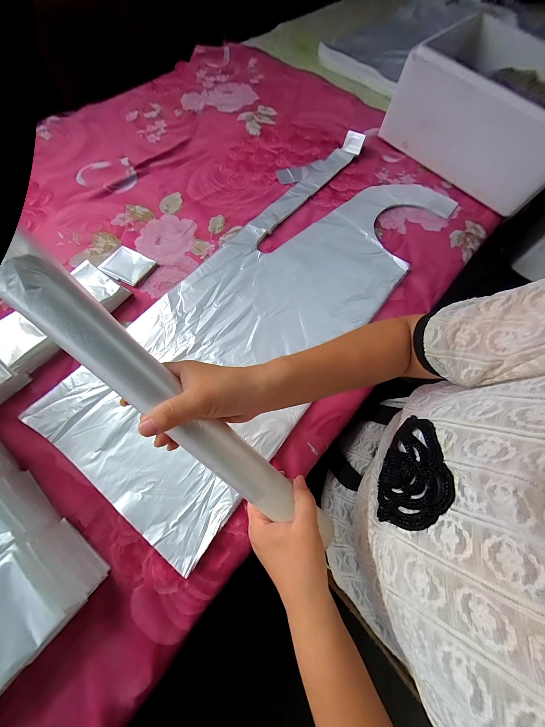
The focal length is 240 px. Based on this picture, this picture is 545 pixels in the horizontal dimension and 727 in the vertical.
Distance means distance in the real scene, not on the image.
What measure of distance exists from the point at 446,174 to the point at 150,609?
92.5 cm

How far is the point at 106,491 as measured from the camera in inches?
12.15

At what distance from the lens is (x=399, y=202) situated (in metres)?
0.526

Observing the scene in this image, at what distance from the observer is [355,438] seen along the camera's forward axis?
0.392 meters

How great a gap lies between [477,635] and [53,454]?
1.492 ft

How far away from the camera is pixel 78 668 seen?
25.2 cm

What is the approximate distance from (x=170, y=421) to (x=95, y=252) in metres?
0.441

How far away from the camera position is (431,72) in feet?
1.429

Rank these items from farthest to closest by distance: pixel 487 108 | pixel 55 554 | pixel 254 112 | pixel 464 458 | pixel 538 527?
pixel 254 112 → pixel 487 108 → pixel 55 554 → pixel 464 458 → pixel 538 527

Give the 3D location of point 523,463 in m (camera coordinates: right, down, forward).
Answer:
(0.160, 0.064, 0.151)

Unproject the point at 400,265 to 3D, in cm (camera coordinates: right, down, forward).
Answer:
(24.7, -18.9, 45.7)

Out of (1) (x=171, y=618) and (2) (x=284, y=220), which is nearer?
(1) (x=171, y=618)

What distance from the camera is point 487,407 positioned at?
0.191 m

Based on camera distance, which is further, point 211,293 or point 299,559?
point 211,293

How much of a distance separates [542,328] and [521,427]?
0.078 meters

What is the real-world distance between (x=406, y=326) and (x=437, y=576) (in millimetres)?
226

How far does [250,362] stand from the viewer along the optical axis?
0.386m

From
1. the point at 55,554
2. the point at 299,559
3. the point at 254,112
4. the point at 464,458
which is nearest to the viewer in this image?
the point at 464,458

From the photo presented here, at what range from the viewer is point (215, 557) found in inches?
11.72

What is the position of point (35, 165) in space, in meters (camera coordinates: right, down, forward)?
(-0.505, -0.422, 0.506)

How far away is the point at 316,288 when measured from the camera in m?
0.442

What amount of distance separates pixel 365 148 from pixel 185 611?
0.927 m
